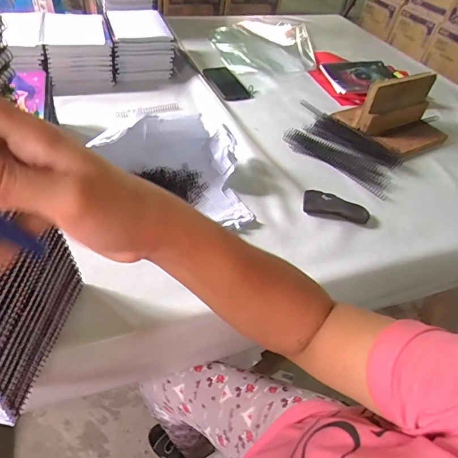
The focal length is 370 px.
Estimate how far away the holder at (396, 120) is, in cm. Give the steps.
Opposite edges: (331, 115), (428, 96)
Actual size ≈ 24.4 cm
Apparent size = √((428 - 331)² + (115 - 96)²) = 99 px
Depth = focal length · actual size / apparent size = 370 · 24.4 / 99 = 91.2 cm
